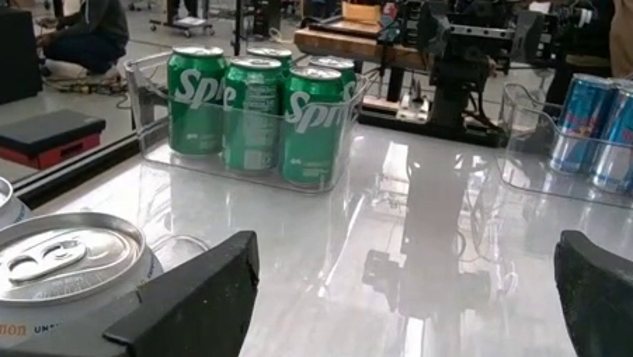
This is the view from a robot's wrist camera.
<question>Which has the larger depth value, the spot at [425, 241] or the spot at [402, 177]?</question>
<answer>the spot at [402, 177]</answer>
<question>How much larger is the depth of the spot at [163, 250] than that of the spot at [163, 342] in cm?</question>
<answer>approximately 33.3 cm</answer>
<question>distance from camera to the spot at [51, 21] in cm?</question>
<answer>approximately 360.6 cm</answer>
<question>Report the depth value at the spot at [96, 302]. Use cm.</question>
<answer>approximately 16.0 cm</answer>
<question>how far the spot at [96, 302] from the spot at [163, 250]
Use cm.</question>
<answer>approximately 24.9 cm</answer>
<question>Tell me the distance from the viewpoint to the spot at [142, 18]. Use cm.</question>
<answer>approximately 518.3 cm</answer>
